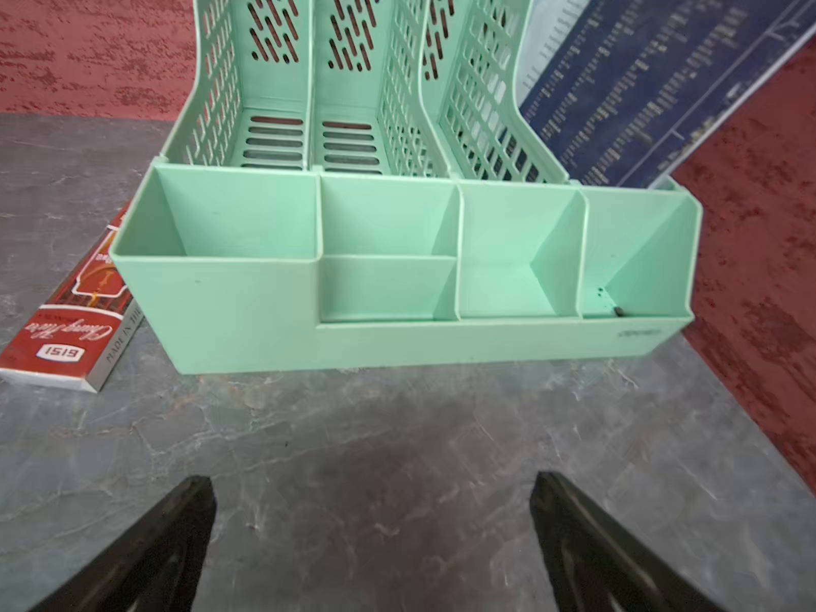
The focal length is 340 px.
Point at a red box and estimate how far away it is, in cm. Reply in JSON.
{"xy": [66, 349], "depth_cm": 18.5}
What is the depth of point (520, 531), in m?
0.17
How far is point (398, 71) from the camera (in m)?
0.32
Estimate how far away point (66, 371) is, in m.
0.18
